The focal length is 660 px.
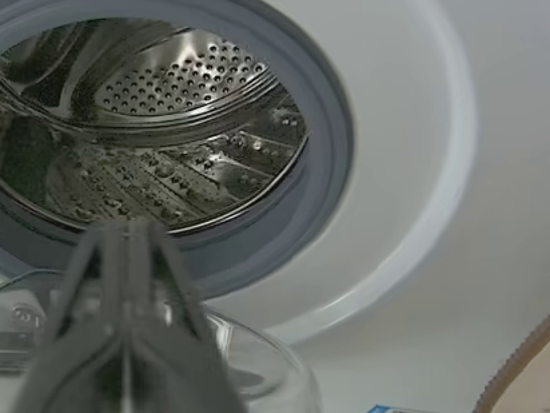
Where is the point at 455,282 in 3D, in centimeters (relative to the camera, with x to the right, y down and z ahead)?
(14.8, 6.5, 61.3)

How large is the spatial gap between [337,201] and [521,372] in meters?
0.204

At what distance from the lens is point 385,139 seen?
510 millimetres

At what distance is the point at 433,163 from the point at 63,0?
0.294m

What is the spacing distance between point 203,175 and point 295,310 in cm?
29.8

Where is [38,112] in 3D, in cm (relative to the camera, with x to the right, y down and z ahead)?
(-33.1, -13.2, 88.8)

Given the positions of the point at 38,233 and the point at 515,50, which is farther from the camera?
the point at 38,233

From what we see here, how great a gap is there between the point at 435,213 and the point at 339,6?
20.0 centimetres

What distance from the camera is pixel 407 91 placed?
0.479 m

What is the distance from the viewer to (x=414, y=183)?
1.777 feet

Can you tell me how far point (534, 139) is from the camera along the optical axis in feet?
1.651

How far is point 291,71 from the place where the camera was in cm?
45.0

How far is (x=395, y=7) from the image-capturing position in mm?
430

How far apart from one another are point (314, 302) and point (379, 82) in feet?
0.802

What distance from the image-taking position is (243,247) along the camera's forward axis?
60.8 centimetres

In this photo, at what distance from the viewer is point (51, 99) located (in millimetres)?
882

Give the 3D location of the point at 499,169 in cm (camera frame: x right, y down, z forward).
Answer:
(15.5, -2.7, 52.0)

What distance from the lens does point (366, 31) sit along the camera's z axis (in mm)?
443

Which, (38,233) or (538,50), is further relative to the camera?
(38,233)

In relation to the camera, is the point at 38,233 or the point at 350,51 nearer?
the point at 350,51

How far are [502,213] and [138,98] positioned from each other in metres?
0.520
